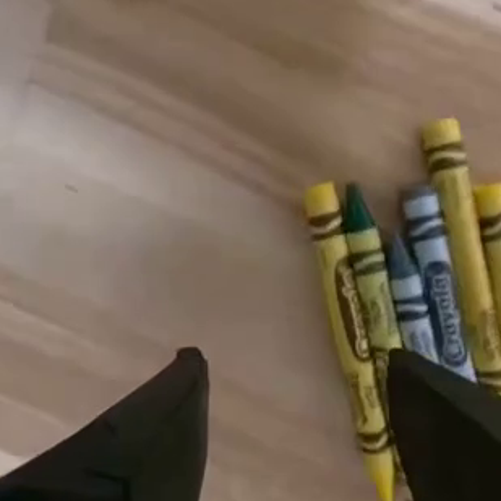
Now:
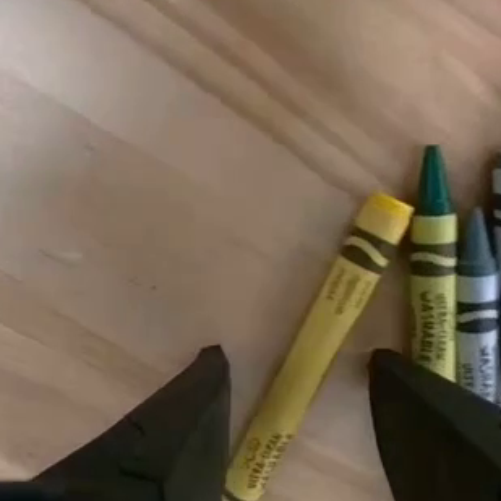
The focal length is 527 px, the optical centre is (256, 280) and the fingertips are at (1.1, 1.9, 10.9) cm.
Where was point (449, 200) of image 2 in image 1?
[372, 222]
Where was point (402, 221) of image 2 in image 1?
[344, 240]
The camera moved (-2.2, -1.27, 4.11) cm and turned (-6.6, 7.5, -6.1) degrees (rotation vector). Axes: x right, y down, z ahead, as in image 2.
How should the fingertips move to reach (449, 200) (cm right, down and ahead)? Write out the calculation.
Same point in image 1: (372, 222)
Lens distortion: small
Corrected for the turn = (372, 222) rotated by (6.6, -7.5, 6.1) degrees = (311, 170)
Parallax in x = 311 - 449 = -138 px
Pixels from centre = 311 - 256 = 55 px
Depth = (focal length * move right - pixels from centre * move ahead) / parallax = (527 * (-2.2) - 55 * 4.11) / (-138) = (-1159.4 - 226.05) / (-138) = -1385.45 / (-138) = 10.0 cm
Right of the camera = (x - centre x) * depth / focal length = (449 - 256) * 10.0 / 527 = 3.7 cm
Down from the camera = (y - centre y) * depth / focal length = (200 - 280) * 10.0 / 527 = -1.5 cm
Offset = (right, down, depth) - fingertips = (3.7, -1.5, 10.0) - (1.1, 1.9, 10.9) = (2.6, -3.4, -0.9) cm
Between the fingers? no
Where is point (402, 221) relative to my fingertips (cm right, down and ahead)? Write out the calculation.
Same point in image 1: (344, 240)
Lens distortion: small
Corrected for the turn = (344, 240) rotated by (6.6, -7.5, 6.1) degrees = (282, 185)
Parallax in x = 282 - 402 = -120 px
Pixels from centre = 282 - 256 = 26 px
Depth = (focal length * move right - pixels from centre * move ahead) / parallax = (527 * (-2.2) - 26 * 4.11) / (-120) = (-1159.4 - 106.86) / (-120) = -1266.26 / (-120) = 10.6 cm
Right of the camera = (x - centre x) * depth / focal length = (402 - 256) * 10.6 / 527 = 2.9 cm
Down from the camera = (y - centre y) * depth / focal length = (221 - 280) * 10.6 / 527 = -1.2 cm
Offset = (right, down, depth) - fingertips = (2.9, -1.2, 10.6) - (1.1, 1.9, 10.9) = (1.8, -3.1, -0.3) cm
Between the fingers? no
